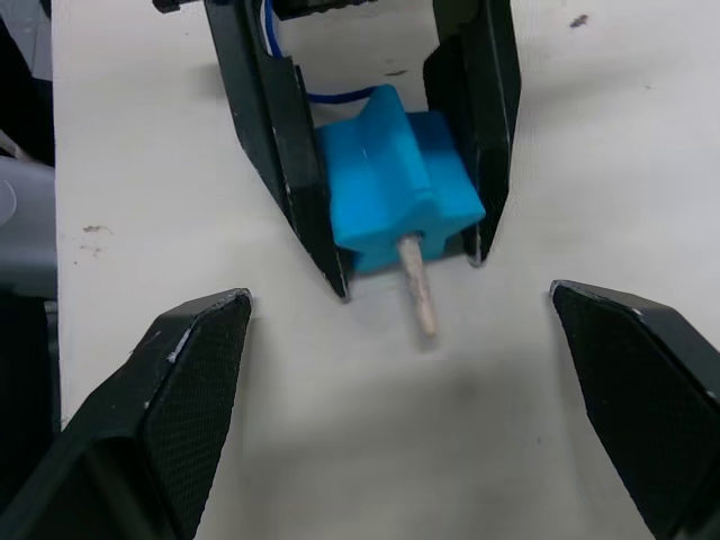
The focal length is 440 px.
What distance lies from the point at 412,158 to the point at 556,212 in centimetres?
4.8

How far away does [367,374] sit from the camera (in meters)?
0.10

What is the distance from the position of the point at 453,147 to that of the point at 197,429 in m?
0.08

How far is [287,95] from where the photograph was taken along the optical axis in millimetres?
91

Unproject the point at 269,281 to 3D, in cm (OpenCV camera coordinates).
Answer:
(-2.2, 0.4, 11.1)

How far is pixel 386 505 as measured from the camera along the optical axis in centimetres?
9.2

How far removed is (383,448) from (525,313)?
0.05 m

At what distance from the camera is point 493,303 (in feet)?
0.35

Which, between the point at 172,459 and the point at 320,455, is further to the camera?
the point at 320,455

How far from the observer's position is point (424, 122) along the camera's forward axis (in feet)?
0.35

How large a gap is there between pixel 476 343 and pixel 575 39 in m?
0.10

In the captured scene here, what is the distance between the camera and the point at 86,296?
10.9 cm

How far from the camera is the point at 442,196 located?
9.4cm

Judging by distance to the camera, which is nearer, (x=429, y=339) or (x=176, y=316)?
(x=176, y=316)

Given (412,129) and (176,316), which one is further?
(412,129)

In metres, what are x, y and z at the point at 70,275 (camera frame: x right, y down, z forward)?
(-0.073, 0.002, 0.111)

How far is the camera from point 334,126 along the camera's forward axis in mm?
105

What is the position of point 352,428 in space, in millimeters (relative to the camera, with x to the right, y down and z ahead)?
(-1, 36, 98)

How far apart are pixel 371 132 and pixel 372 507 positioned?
0.266ft

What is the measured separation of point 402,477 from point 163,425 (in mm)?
54

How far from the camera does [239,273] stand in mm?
111
